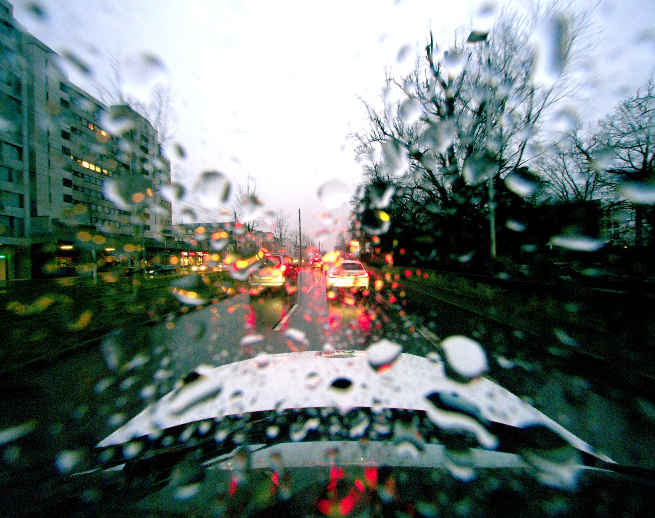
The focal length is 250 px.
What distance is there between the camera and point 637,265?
617 centimetres

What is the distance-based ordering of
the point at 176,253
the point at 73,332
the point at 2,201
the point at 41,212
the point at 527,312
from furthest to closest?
1. the point at 176,253
2. the point at 41,212
3. the point at 2,201
4. the point at 527,312
5. the point at 73,332

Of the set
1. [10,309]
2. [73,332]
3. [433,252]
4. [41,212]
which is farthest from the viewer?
[41,212]

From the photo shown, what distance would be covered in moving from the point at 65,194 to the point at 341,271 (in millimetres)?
58476

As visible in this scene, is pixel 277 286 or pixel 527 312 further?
pixel 277 286

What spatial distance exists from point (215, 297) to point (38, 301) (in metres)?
6.50

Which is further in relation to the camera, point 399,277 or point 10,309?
point 399,277

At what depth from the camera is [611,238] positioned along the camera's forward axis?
5.66 m

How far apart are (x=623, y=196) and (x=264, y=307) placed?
40.1ft

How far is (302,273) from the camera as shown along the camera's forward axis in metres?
10.7

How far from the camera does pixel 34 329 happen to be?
509cm

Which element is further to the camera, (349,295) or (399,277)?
(399,277)

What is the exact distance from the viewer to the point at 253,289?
1055 centimetres

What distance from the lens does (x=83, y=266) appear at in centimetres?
3746

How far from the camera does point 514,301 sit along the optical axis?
6.43 metres

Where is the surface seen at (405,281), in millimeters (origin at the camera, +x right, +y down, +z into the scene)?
(4748, 1489, 15770)

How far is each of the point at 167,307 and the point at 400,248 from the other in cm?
1799

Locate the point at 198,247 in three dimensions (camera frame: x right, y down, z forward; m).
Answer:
(-31.41, -2.32, 57.66)

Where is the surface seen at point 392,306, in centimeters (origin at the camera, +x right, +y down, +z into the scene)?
(189, 153, 770)

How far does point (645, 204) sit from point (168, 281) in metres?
22.7

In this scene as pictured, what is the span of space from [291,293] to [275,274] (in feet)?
3.53

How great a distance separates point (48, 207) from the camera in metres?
40.4

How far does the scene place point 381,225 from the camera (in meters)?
32.4
